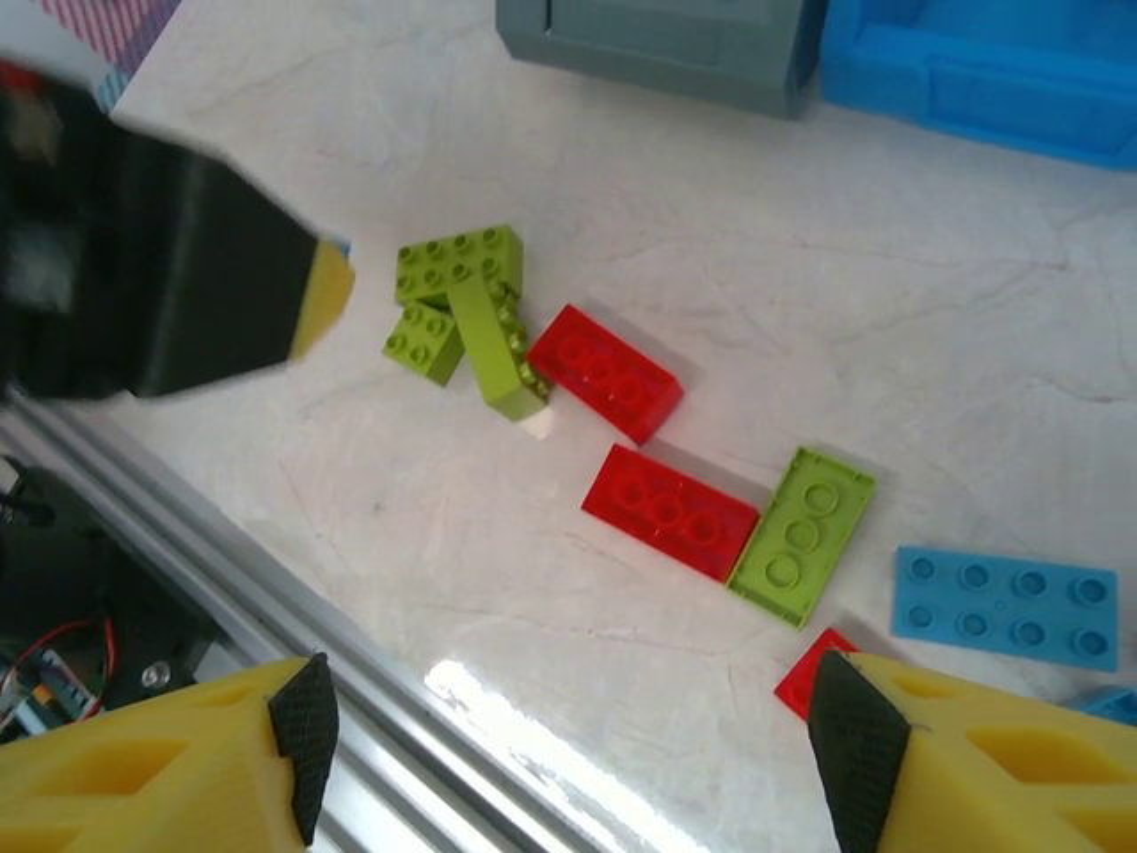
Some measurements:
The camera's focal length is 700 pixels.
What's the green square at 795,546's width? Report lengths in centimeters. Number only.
3.1
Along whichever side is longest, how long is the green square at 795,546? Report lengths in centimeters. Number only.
6.2
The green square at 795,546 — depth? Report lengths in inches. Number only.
10.4
